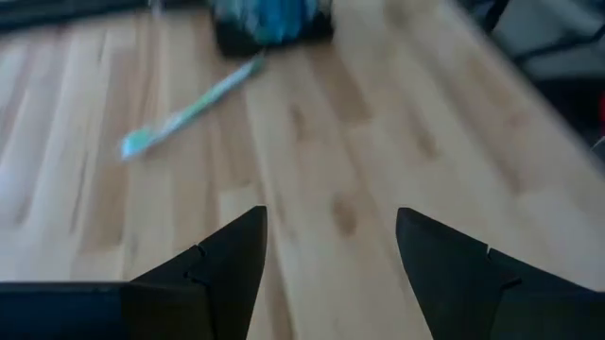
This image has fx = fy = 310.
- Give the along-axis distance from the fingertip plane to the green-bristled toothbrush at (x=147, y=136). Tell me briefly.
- To be level with the green-bristled toothbrush at (x=147, y=136), the gripper must still advance 22.6 cm.
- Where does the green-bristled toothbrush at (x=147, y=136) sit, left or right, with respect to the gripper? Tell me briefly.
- Compared with the jaws, the green-bristled toothbrush at (x=147, y=136) is off to the left.
